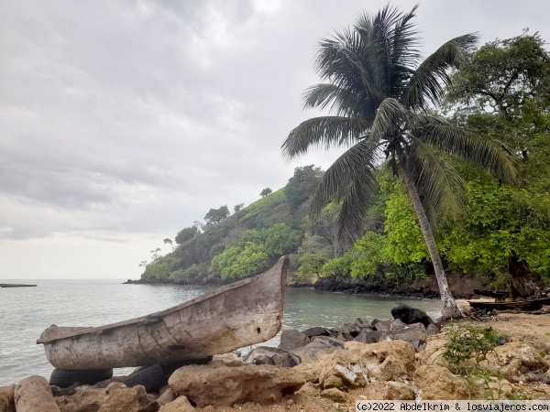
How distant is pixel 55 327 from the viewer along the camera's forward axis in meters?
7.03

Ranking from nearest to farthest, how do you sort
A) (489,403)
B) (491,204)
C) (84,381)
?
(489,403), (84,381), (491,204)

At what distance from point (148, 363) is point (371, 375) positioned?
3607 millimetres

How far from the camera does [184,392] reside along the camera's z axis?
4266 millimetres

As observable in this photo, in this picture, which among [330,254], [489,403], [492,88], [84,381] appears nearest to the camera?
[489,403]

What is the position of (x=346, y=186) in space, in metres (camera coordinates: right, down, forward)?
(2.59, -0.72, 12.38)

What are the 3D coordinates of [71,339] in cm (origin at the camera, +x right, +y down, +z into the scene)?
(-373, 244, 621)

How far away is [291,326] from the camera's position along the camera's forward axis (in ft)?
51.7

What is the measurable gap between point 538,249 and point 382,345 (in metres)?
11.7

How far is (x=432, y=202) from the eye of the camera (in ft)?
39.6

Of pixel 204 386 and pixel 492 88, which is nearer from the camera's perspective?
pixel 204 386

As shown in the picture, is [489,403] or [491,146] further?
[491,146]

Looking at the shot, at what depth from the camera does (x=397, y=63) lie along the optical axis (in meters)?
13.1

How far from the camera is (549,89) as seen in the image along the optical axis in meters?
15.3

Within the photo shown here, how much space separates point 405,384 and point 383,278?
33583 millimetres

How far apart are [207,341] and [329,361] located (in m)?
1.78

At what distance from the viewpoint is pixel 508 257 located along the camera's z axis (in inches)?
558

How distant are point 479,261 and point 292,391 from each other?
509 inches

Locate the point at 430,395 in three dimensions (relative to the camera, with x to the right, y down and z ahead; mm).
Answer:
(1753, 2135, 3832)

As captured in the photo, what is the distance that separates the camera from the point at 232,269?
202 ft

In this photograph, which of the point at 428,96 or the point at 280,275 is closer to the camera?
the point at 280,275

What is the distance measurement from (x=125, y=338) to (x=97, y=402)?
54.2 inches

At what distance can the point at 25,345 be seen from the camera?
13742 mm
